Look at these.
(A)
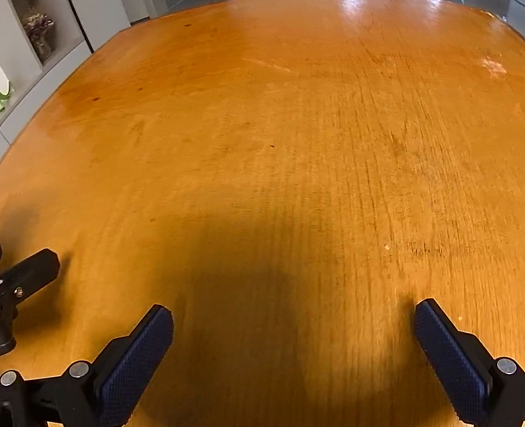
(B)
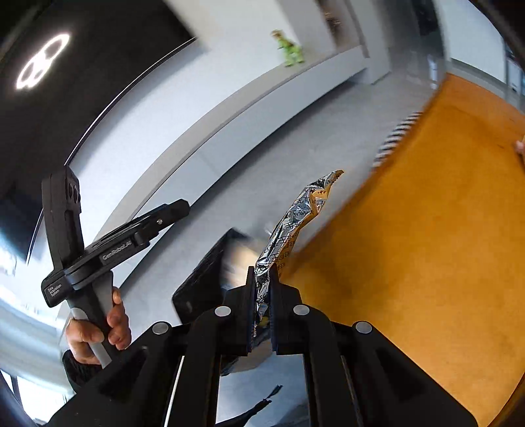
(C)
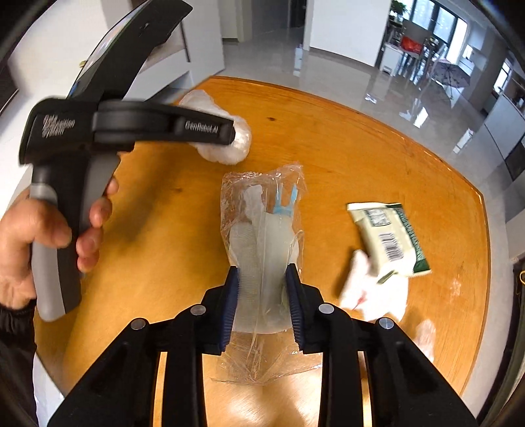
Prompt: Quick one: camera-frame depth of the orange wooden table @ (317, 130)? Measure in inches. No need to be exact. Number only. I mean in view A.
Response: 7

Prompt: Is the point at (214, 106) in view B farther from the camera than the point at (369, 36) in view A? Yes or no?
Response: Yes

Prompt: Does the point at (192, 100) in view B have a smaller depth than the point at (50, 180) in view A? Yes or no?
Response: No

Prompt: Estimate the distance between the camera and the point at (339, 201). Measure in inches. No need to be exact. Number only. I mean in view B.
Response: 26

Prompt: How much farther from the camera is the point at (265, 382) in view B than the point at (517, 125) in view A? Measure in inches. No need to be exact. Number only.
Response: 13

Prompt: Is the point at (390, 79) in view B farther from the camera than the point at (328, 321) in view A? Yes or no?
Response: Yes

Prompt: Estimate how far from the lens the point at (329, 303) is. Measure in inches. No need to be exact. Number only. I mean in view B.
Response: 7

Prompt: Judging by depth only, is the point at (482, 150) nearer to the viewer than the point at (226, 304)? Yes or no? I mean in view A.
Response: No

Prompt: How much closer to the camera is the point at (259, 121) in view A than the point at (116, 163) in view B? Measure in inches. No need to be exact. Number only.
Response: 23

